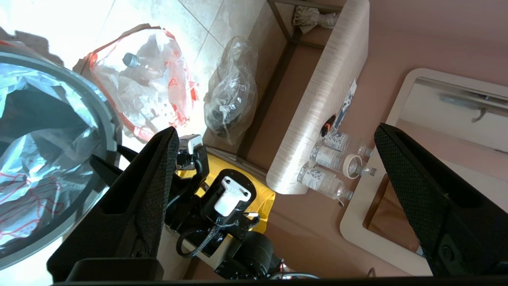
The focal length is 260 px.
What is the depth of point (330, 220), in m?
1.045
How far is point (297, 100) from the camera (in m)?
1.211
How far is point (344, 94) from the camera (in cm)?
100.3
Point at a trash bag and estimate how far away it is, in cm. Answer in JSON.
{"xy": [231, 98], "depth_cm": 86.2}
